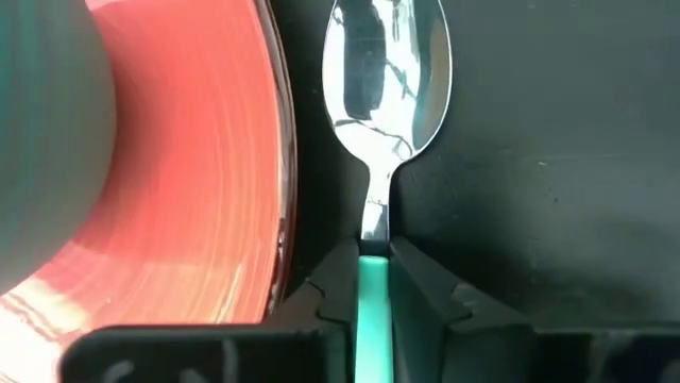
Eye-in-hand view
> I want to know how far the spoon located at (388, 64) is from the camera. Measure in meters. No need to be exact.
About 0.10 meters
> How much distance lies between the spoon located at (388, 64) and the spot at pixel (377, 339), point to point (meters)? No need to be exact.
About 0.08 meters
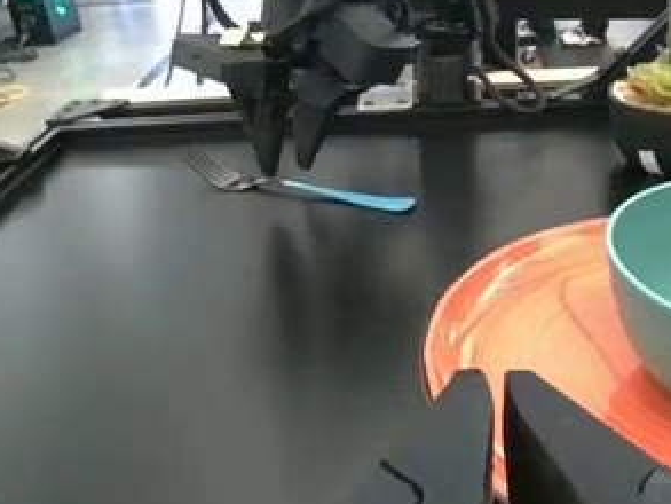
> I want to know how far the spot at pixel (520, 104) is from the camera. Measure in meters. No need to be exact.
About 0.67 meters
> How much distance lies between the spot at pixel (520, 104) and the spot at pixel (127, 3), point to point (meters)? No need to be exact.
About 5.16 meters
